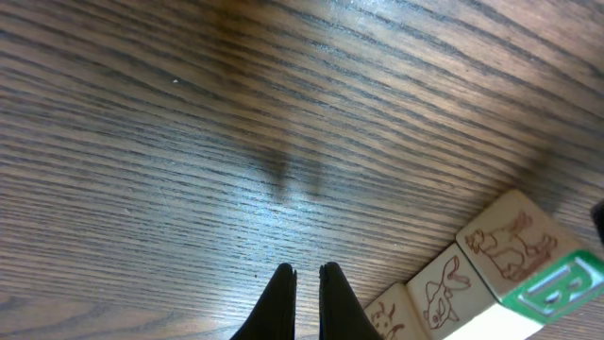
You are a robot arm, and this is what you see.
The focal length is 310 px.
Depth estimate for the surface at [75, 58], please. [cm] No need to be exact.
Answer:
Roughly 8 cm.
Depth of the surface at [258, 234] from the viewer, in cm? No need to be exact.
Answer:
Roughly 12 cm.
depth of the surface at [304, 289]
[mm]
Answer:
Roughly 135 mm.
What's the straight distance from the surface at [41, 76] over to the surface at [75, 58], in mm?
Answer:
Roughly 11 mm.
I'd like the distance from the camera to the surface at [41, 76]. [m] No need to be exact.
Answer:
Roughly 0.08 m.
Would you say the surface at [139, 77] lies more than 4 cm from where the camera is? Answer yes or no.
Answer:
Yes.
